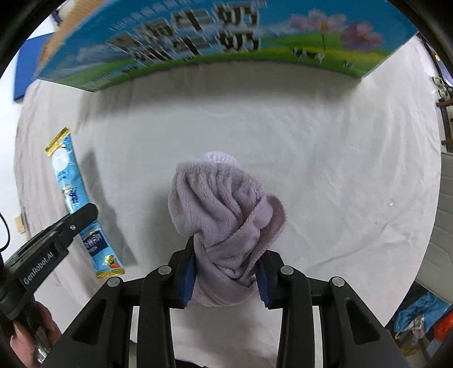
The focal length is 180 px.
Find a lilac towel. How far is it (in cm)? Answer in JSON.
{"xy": [217, 203], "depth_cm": 7.9}
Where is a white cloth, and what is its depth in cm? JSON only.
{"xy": [348, 152], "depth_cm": 13.5}
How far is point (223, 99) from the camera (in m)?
0.15
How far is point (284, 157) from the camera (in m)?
0.15
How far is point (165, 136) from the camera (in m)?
0.17
